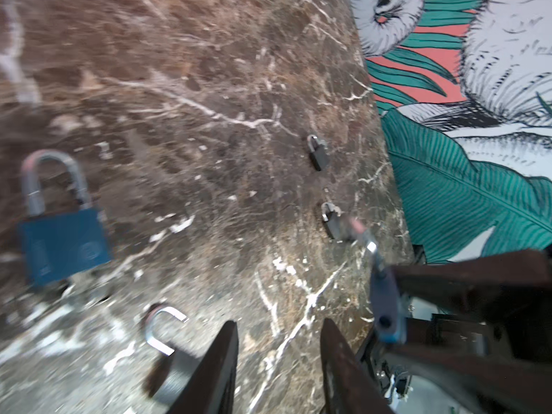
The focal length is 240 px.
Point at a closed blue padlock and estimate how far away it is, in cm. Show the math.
Location: (63, 244)
Edge pixels: (35, 151), (72, 274)
Size in the image = √((72 - 35)² + (274 - 151)²) = 128 px
Real size ≈ 7.5 cm
Depth = focal length · real size / size in the image = 240 · 7.5 / 128 = 14.1 cm
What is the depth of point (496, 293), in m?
0.13
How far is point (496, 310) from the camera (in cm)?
14.4
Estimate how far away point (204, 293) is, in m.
0.21
